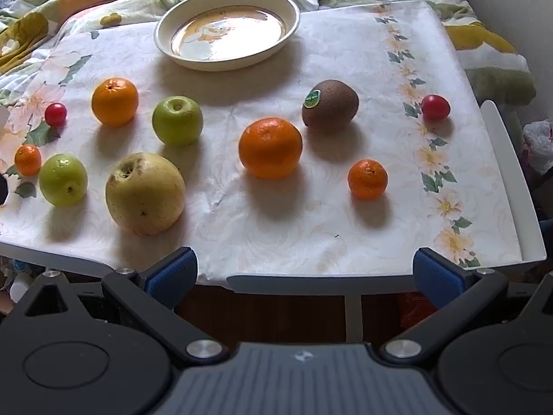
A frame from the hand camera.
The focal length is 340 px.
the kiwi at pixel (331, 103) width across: 1.9 inches.
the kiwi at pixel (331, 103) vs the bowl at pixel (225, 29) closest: The kiwi.
